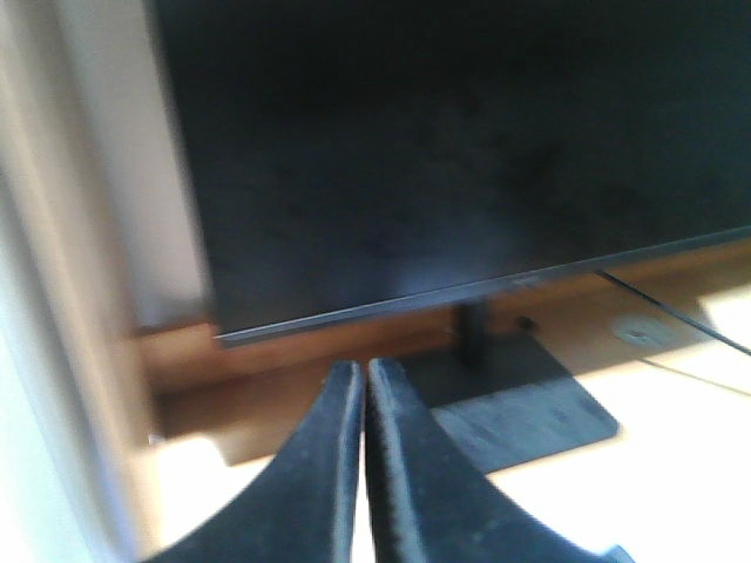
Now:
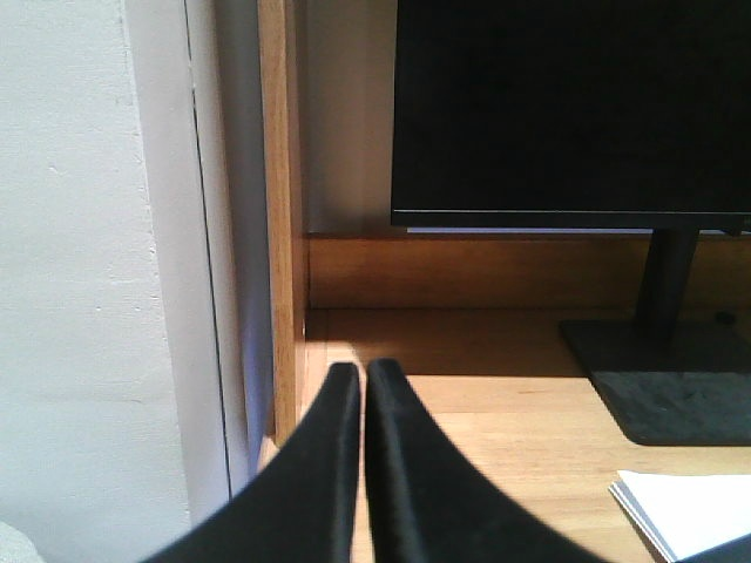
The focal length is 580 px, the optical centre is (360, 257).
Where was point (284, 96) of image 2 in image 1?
[75, 294]
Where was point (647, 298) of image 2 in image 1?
[458, 329]
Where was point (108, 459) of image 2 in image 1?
out of view
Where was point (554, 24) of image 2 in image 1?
[327, 157]
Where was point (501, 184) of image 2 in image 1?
[310, 294]
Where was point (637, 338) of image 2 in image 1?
[456, 364]
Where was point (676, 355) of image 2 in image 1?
[487, 376]
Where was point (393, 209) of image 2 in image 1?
[214, 336]
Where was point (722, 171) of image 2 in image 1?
[489, 248]
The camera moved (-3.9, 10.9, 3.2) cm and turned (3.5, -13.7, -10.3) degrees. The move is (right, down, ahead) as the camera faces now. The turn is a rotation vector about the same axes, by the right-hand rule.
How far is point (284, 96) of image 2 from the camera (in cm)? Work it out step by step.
Match in image 1: (75, 294)
Lens distortion: small
Without the rotation = (75, 294) rotated by (-3.5, 13.7, 10.3) degrees = (226, 289)
Parallax in y = 289 - 96 = 193 px
Pixels from centre = 289 - 257 = 32 px
Depth = (focal length * move down - pixels from centre * move ahead) / parallax = (580 * 10.9 - 32 * 3.2) / 193 = (6322 - 102.4) / 193 = 6219.6 / 193 = 32.2 cm
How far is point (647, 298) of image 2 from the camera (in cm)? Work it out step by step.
Match in image 1: (458, 329)
Lens distortion: small
Without the rotation = (458, 329) rotated by (-3.5, 13.7, 10.3) degrees = (591, 403)
Parallax in y = 403 - 298 = 105 px
Pixels from centre = 403 - 257 = 146 px
Depth = (focal length * move down - pixels from centre * move ahead) / parallax = (580 * 10.9 - 146 * 3.2) / 105 = (6322 - 467.2) / 105 = 5854.8 / 105 = 55.8 cm
